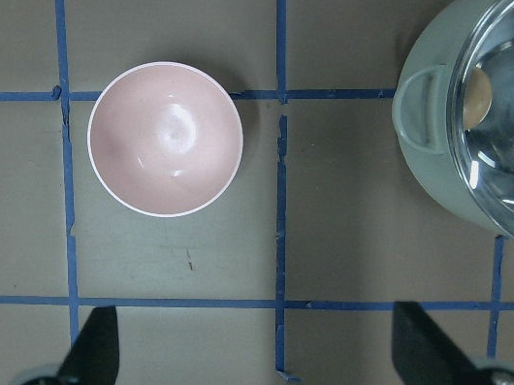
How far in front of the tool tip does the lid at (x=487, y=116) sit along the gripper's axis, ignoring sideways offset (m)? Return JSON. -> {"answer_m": 0.286}
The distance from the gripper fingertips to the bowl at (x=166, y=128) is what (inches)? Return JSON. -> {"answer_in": 13.6}
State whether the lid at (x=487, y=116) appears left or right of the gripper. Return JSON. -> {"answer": "right"}
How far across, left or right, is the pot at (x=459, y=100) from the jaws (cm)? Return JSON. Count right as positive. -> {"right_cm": 17.8}
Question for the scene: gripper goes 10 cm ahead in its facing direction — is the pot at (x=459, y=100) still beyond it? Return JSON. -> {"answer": true}
